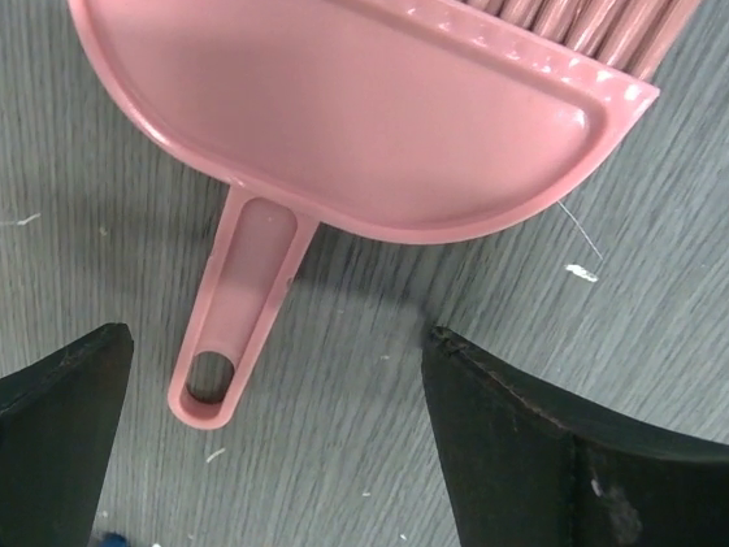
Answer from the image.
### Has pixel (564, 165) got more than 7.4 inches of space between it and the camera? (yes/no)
no

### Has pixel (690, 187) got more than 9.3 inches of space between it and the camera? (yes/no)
no

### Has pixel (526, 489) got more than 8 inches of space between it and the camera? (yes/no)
no

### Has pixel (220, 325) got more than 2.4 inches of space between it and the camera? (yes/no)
yes

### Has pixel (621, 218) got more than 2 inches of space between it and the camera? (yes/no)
yes

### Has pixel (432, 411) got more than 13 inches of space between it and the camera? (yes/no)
no

